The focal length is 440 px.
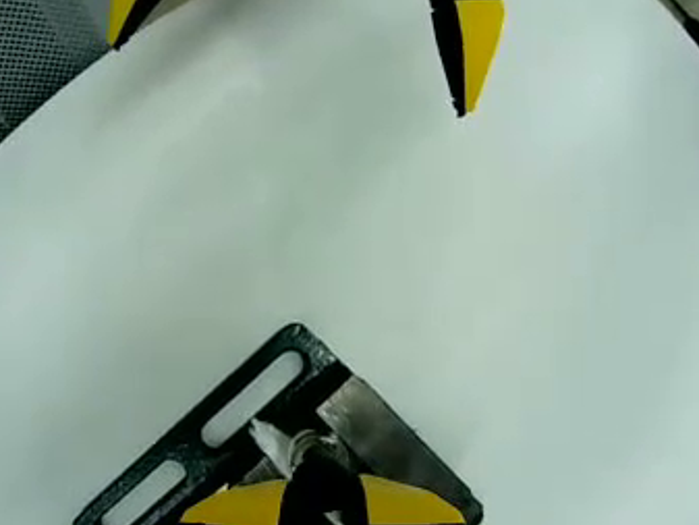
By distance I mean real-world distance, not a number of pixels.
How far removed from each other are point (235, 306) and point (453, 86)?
5.17 inches

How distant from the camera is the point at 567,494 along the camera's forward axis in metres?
0.202

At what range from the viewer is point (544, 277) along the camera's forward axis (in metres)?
0.224

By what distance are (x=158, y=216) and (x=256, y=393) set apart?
0.307 feet

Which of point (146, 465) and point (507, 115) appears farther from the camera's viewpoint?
point (507, 115)

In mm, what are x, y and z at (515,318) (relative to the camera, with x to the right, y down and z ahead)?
(86, 28, 216)

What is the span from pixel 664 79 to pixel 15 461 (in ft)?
1.765

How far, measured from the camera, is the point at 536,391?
21.0 centimetres

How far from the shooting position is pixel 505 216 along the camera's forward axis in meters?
0.226

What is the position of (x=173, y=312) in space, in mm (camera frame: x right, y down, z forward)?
(-79, 22, 185)

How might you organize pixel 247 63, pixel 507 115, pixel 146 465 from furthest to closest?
pixel 507 115
pixel 247 63
pixel 146 465

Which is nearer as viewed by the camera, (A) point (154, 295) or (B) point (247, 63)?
(A) point (154, 295)

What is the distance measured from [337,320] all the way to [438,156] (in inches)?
4.01

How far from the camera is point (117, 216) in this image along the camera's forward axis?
0.189 m

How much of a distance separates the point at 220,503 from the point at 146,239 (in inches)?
5.56

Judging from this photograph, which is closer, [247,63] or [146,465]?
[146,465]

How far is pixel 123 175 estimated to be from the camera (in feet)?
0.634

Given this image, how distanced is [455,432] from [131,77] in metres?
0.250

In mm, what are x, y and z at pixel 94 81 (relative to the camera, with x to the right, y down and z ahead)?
(-139, -102, 200)

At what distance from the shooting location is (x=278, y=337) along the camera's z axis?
7.39 inches

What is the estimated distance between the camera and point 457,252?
216 mm

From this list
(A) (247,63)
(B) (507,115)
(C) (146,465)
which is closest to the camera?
(C) (146,465)

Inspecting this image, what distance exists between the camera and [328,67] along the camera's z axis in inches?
8.88
